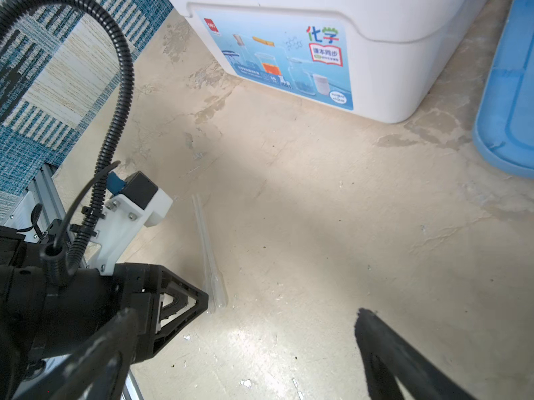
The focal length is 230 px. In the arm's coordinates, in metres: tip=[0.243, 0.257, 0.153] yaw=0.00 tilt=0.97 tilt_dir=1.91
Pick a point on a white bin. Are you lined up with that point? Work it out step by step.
White bin: at (397, 69)
Going straight down, the gripper lands at: (308, 314)
Offset right in the picture ≈ 0.096 m
Offset up in the picture ≈ 0.148 m
Picture right, in the arm's axes = (cos(yaw), sin(yaw)) = (cos(0.00), sin(0.00)) = (1.000, 0.000)
Picture up, in the arm's axes = (-sin(yaw), cos(yaw)) = (0.000, 1.000)
Move = offset right * picture right + offset up * picture up = 0.096 * (1.000, 0.000) + 0.148 * (0.000, 1.000) = (0.096, 0.148) m
New position = tip + move = (0.243, 0.257) + (0.096, 0.148) = (0.339, 0.405) m
Distance to move = sqrt(0.096^2 + 0.148^2) = 0.176 m
Lined up (within 0.02 m)? 0.176 >= 0.02, so no
